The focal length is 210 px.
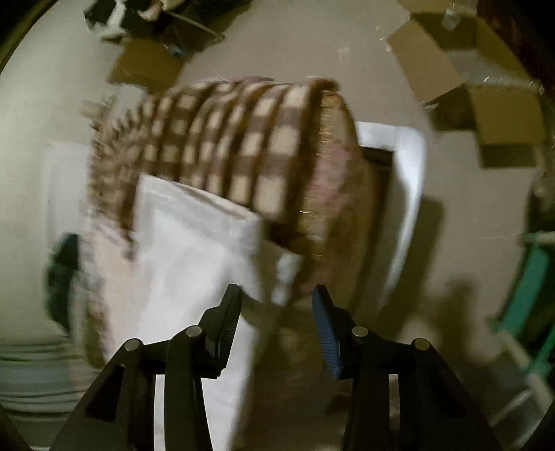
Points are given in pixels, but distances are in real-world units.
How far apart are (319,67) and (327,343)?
2.666ft

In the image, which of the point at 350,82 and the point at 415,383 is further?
the point at 350,82

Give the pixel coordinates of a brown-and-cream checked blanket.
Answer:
[236, 146]

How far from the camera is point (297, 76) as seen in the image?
621mm

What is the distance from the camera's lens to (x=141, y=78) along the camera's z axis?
1.017m

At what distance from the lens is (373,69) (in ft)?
1.529

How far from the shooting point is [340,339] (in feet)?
0.213

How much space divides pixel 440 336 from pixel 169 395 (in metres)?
0.472

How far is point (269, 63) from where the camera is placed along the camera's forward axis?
27.27 inches

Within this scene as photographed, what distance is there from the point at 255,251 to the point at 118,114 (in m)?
1.529

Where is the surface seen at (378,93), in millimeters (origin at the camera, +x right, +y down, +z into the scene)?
(303, -412, 471)

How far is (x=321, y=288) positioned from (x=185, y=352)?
2.83 inches

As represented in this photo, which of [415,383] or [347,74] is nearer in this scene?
[415,383]

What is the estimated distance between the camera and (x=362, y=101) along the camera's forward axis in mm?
504

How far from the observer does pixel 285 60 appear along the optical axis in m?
0.649

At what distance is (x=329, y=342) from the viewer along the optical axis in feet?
0.231

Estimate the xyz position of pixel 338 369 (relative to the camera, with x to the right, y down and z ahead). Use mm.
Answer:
(20, 42, 55)
